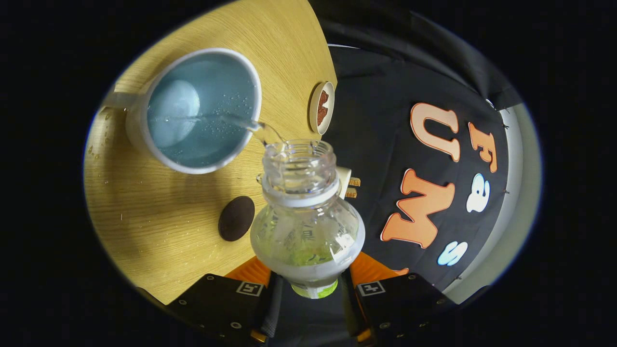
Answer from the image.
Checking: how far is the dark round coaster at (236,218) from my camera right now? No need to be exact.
0.29 m
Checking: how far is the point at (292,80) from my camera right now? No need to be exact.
0.31 m
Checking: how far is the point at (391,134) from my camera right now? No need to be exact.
0.58 m
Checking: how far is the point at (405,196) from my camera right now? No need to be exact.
0.56 m
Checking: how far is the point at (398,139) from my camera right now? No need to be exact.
0.57 m
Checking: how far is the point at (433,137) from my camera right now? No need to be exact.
0.53 m
